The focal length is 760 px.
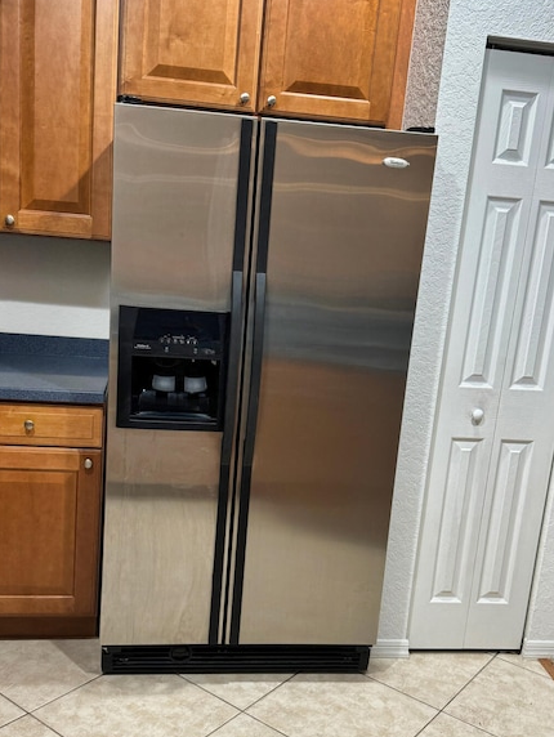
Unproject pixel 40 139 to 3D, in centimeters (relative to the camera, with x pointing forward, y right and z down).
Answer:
(253, -78, -75)

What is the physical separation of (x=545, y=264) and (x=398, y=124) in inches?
26.8

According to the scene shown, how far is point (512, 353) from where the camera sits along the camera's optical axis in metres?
2.61

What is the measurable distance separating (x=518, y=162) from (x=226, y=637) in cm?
182

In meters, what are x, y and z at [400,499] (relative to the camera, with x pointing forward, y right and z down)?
(2.61, 0.43, 0.45)

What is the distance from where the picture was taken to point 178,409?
2326 millimetres

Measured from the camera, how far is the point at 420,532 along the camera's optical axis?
2655 millimetres

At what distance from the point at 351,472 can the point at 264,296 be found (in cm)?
62

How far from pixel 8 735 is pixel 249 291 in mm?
1445

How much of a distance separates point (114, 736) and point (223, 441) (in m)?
0.91

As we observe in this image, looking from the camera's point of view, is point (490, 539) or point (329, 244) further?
point (490, 539)

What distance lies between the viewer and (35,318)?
294 centimetres

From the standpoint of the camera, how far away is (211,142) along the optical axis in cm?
217

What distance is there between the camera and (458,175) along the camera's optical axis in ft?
8.07

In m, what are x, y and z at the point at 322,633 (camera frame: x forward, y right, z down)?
(2.49, 0.15, 0.89)

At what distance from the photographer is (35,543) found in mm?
2497

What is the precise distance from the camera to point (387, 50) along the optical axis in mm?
2552

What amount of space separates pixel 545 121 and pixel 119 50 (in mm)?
1386

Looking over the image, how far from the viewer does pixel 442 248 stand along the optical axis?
2492 mm
